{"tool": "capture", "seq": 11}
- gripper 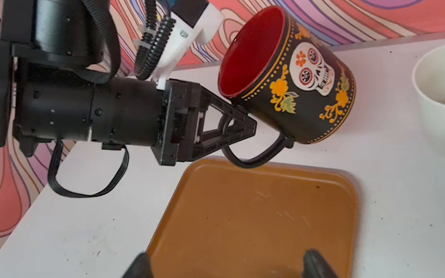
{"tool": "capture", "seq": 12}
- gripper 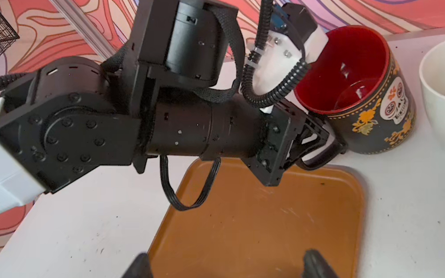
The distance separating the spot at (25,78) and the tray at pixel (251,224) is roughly 29.6 centimetres.
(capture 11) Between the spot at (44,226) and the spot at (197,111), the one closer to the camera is the spot at (197,111).
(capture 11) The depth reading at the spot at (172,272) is 42.3 centimetres.
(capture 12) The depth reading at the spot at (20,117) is 17.5 centimetres.
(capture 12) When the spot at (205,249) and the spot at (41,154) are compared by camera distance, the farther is the spot at (205,249).
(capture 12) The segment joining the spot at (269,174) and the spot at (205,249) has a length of 19.2 centimetres.
